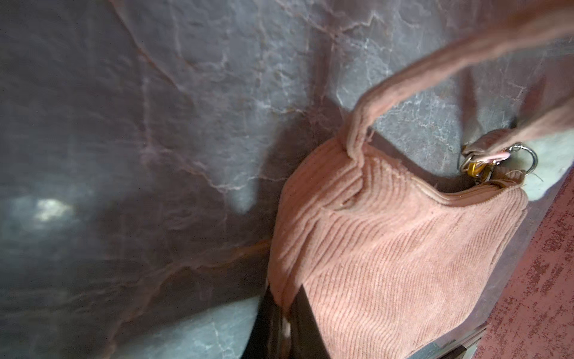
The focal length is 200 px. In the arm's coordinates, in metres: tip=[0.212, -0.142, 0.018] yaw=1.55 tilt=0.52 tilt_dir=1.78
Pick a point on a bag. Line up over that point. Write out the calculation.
Bag: pixel (388, 248)
Where the gripper would land: (276, 278)
Gap right in the image ≈ 0.059 m
Gap up in the image ≈ 0.008 m
Image right, in the arm's axes = (cos(yaw), sin(yaw)) = (cos(1.55), sin(1.55)) = (0.021, 1.000)
Image up, in the arm's axes = (-sin(yaw), cos(yaw)) = (-1.000, 0.021)
Move = gap right × image right + gap up × image up = 0.059 × (0.021, 1.000) + 0.008 × (-1.000, 0.021) = (-0.007, 0.059) m
New position = tip + move = (0.212, -0.142) + (-0.007, 0.059) = (0.205, -0.083) m
Distance to move = √((-0.007)² + 0.059²) = 0.059 m
Already lined up (within 0.02 m)? 0.059 ≥ 0.02, so no
